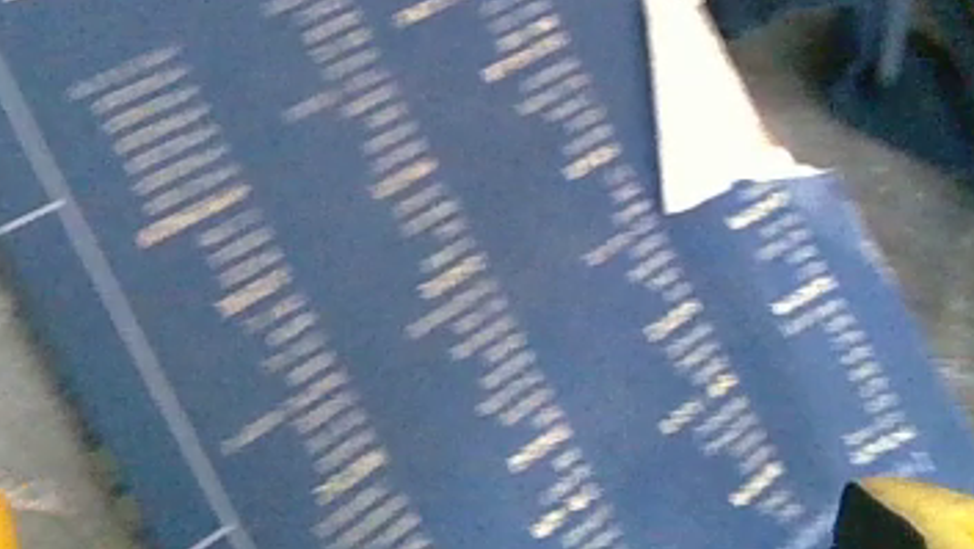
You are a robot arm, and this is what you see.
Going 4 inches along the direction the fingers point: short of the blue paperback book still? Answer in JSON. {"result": false}
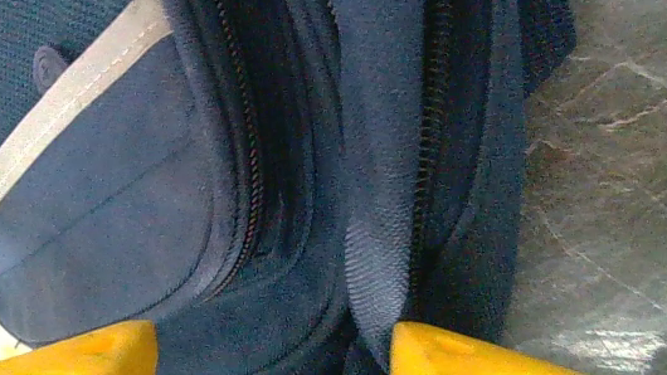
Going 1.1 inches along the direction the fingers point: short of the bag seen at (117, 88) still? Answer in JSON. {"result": true}
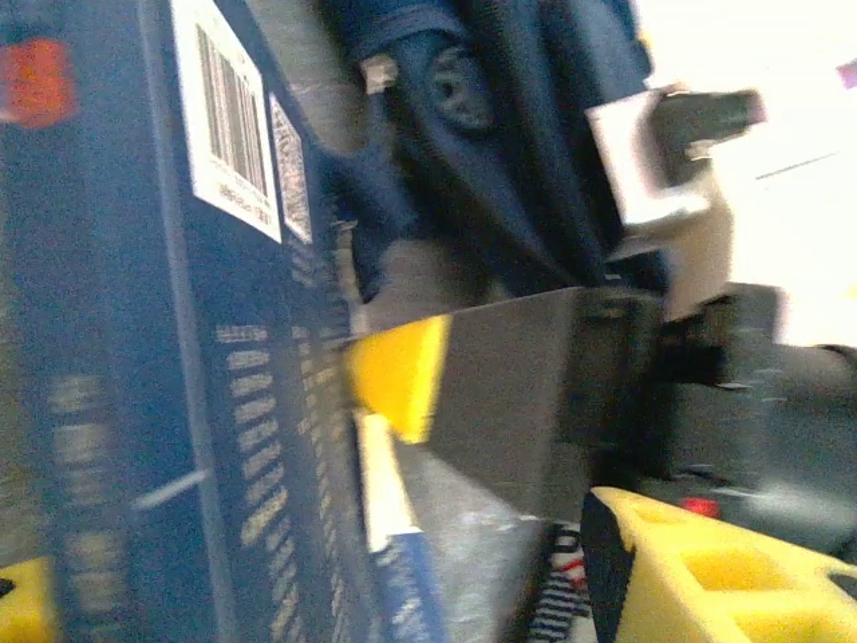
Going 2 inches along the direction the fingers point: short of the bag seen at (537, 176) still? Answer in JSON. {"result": true}
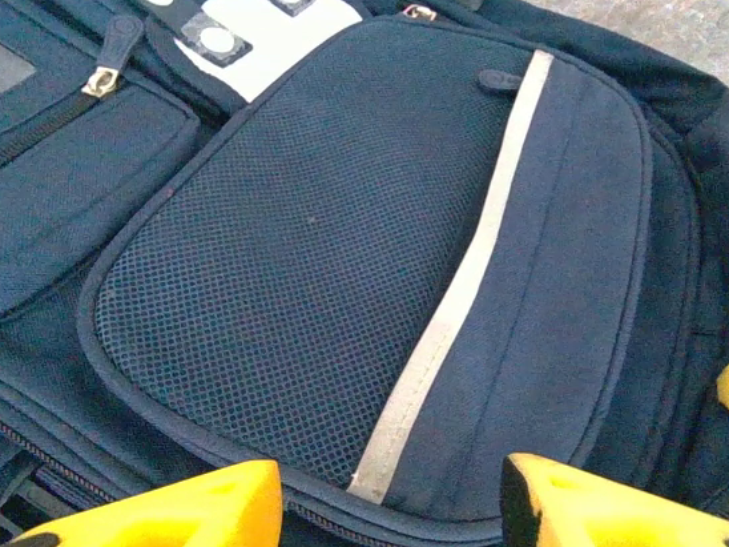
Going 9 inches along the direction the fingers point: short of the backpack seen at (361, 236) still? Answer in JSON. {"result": false}
